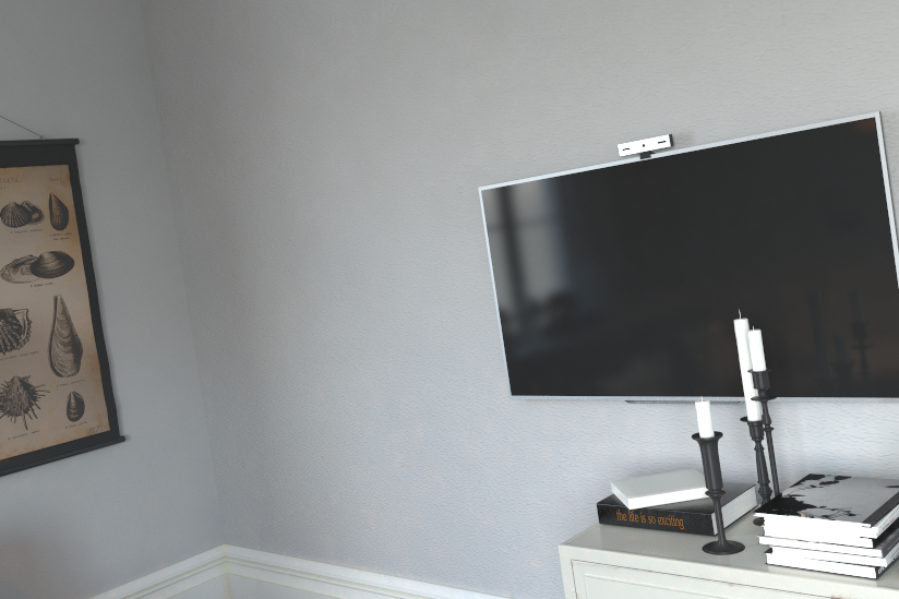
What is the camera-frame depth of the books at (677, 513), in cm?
216.7
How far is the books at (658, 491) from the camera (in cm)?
218.0
